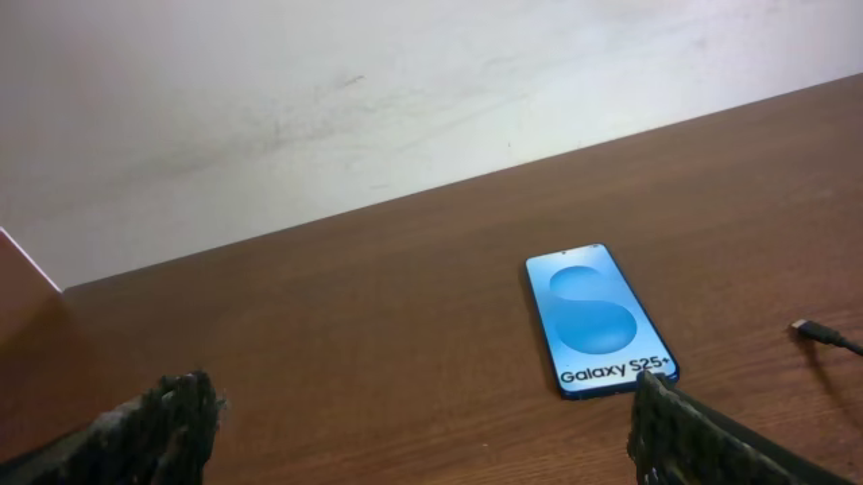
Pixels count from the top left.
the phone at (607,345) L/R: right
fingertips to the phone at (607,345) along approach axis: 17 cm
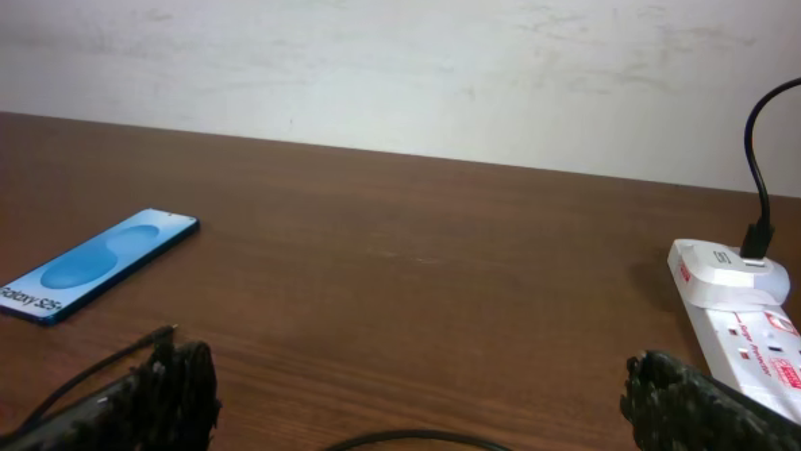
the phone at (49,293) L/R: left
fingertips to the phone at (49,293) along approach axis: 22 cm
